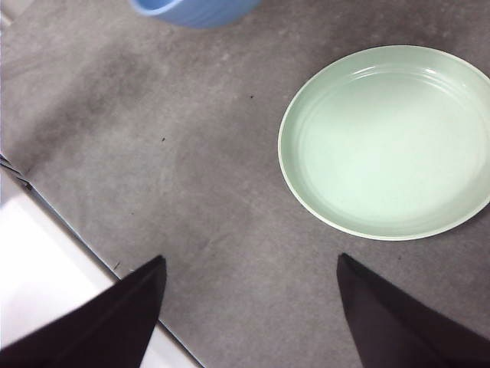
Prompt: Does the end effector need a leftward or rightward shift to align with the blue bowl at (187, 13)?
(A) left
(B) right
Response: A

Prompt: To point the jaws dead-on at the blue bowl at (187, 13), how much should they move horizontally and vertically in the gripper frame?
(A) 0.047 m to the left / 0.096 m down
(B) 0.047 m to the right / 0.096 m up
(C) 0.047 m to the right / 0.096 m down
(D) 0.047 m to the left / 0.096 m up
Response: D

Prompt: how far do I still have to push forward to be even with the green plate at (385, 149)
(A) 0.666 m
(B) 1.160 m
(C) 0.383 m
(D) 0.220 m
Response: D

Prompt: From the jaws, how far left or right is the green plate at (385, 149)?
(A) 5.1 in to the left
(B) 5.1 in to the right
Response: B

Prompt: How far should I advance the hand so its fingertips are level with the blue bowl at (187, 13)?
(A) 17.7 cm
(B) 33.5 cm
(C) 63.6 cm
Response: A

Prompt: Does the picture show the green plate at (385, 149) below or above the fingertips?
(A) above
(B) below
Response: A

